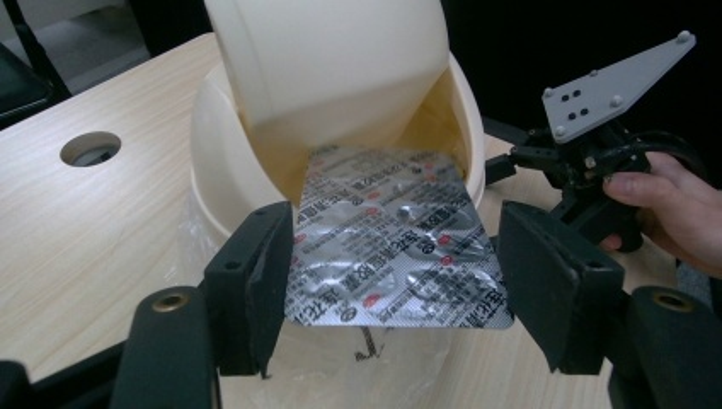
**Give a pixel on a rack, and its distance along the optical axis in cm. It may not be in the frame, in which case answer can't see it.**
can't see it

**Looking at this photo, is the bin near [341, 109] or the spot at [21, 92] farther from where the picture was taken? Answer in a sentence. It may not be in the frame, in which case answer can't see it.**
For the bin near [341, 109] versus the spot at [21, 92], the deeper object is the spot at [21, 92].

